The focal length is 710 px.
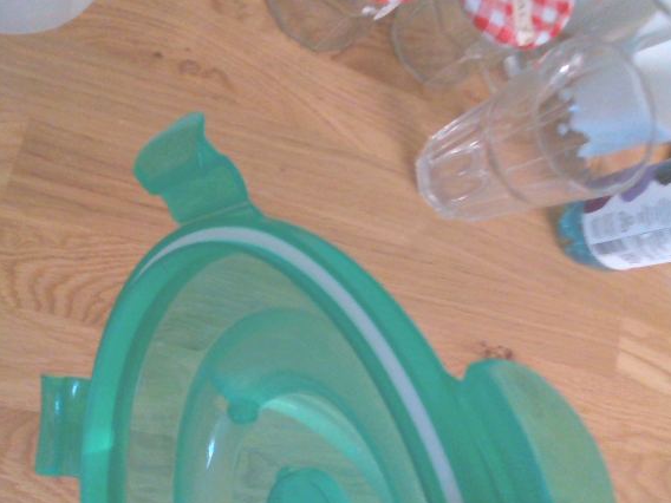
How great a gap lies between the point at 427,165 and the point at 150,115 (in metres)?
0.17

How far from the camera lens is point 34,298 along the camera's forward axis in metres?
0.38

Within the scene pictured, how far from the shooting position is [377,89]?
467mm

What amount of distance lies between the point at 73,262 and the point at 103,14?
144 millimetres

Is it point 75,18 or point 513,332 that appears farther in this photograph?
point 513,332

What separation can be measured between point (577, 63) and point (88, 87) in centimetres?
26.4

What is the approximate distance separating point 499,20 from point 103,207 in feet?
0.79

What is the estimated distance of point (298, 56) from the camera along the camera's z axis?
451 millimetres

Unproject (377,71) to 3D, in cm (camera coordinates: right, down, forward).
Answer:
(2.7, -11.7, 46.7)

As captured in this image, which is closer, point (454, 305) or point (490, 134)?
point (490, 134)

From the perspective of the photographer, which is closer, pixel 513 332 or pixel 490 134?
pixel 490 134

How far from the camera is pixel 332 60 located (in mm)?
456

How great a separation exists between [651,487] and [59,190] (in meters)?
0.47

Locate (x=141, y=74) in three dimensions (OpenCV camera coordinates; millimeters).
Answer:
(-111, -101, 411)

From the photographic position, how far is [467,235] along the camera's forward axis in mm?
497

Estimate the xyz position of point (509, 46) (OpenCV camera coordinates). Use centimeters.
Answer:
(9.8, -11.6, 41.1)

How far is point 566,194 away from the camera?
1.285 ft

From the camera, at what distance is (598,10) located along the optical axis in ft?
1.32

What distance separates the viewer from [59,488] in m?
0.38

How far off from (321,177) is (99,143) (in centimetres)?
13.2

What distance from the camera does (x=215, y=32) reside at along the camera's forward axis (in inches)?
17.19
